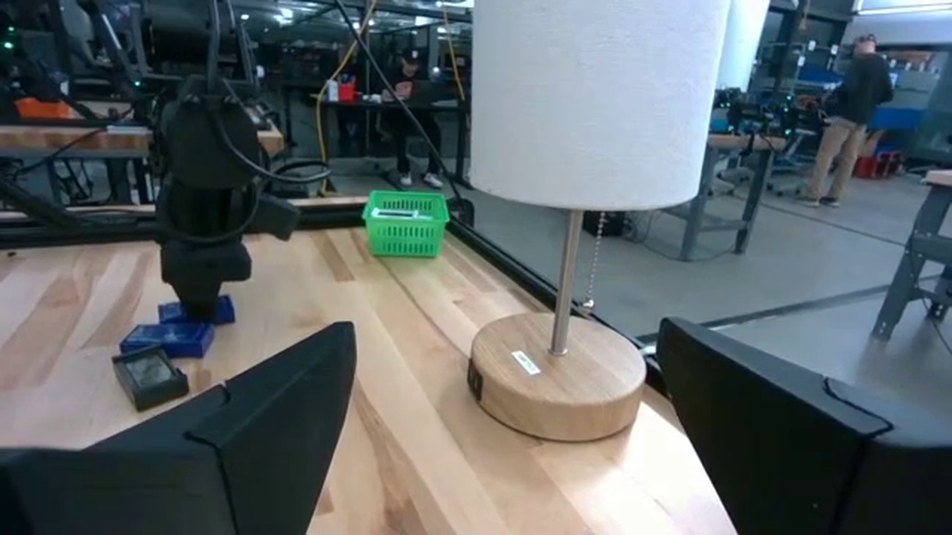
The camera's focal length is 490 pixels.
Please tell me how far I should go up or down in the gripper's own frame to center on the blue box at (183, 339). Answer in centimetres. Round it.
down by 14 cm
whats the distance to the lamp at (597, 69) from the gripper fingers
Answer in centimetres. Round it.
about 19 cm
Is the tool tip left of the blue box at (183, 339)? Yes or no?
no
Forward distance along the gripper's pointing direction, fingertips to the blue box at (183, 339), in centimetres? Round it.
about 26 cm
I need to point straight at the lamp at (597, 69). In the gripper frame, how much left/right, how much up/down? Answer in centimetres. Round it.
right by 5 cm; up by 6 cm
